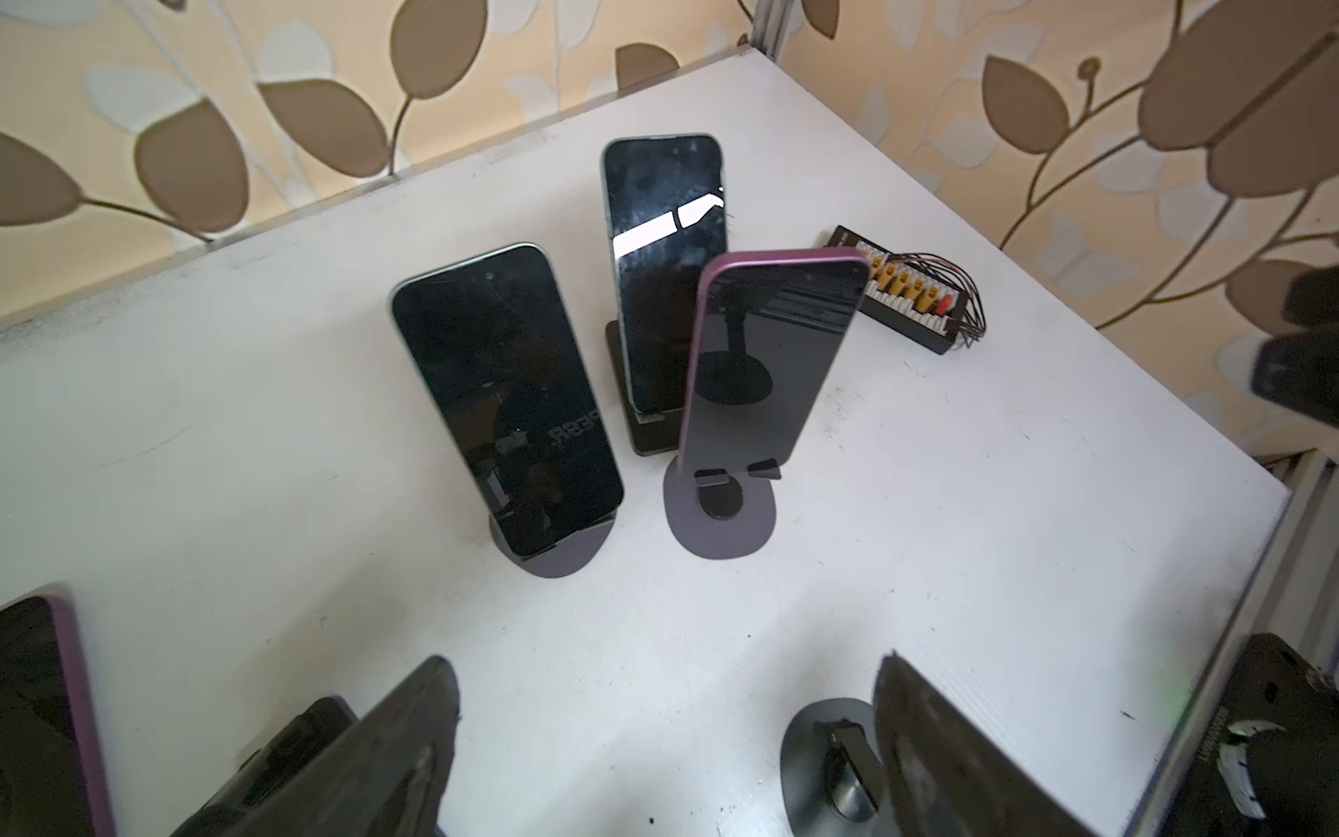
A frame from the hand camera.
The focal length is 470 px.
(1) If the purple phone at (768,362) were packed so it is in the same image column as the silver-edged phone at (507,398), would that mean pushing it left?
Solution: yes
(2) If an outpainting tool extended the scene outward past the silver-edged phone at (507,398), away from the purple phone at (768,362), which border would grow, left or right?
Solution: left
